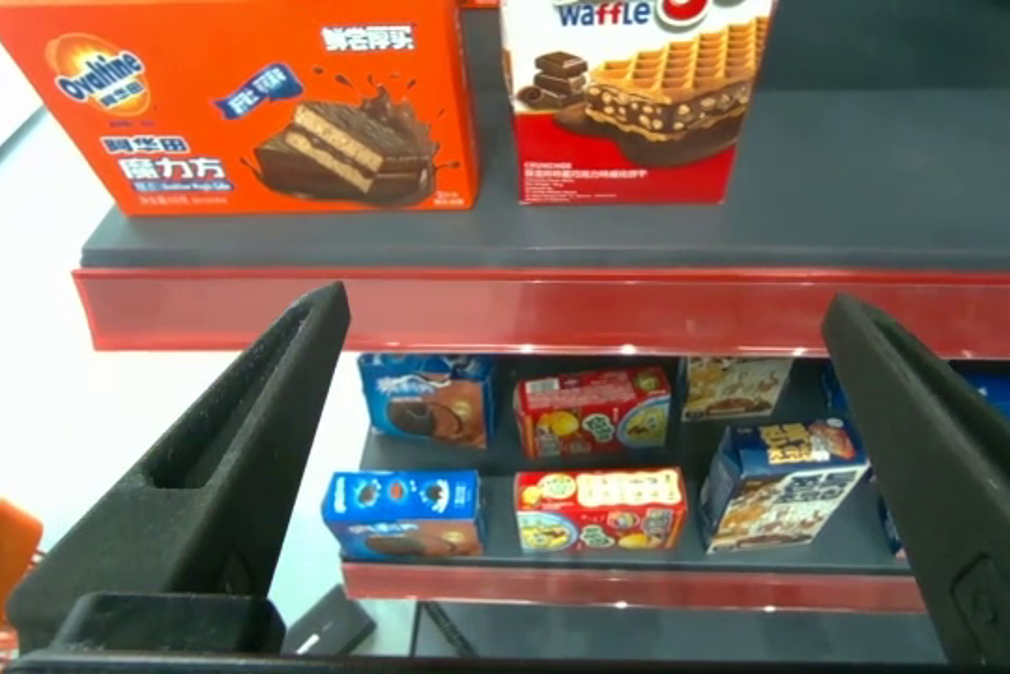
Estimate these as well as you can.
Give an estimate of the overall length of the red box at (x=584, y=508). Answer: 14.1 cm.
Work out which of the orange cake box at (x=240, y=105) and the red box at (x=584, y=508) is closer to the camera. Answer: The orange cake box.
